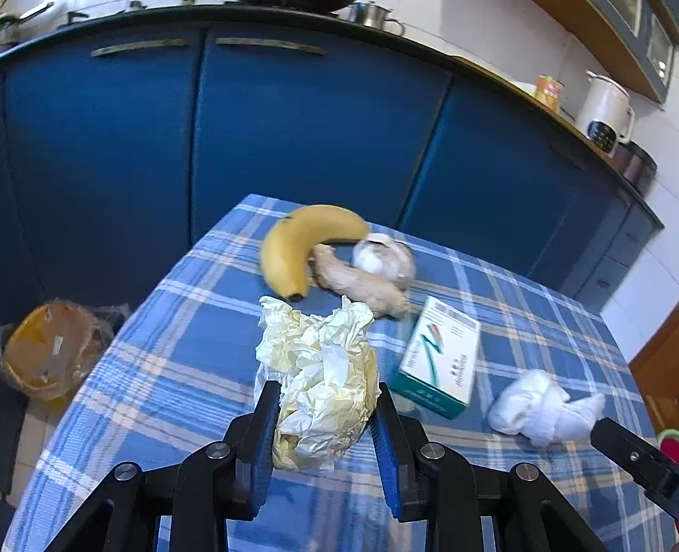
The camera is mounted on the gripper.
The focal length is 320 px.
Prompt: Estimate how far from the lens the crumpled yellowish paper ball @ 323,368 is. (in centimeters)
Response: It's roughly 10 centimeters from the lens.

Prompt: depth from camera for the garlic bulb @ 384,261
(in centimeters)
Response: The camera is 26 centimeters from the garlic bulb @ 384,261.

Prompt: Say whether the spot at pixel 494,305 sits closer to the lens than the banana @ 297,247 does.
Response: nope

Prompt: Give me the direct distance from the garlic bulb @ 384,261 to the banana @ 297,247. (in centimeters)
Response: Straight line: 7 centimeters.

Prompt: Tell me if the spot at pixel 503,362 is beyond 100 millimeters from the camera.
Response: yep

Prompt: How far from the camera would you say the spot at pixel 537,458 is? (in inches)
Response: Somewhere near 6 inches.

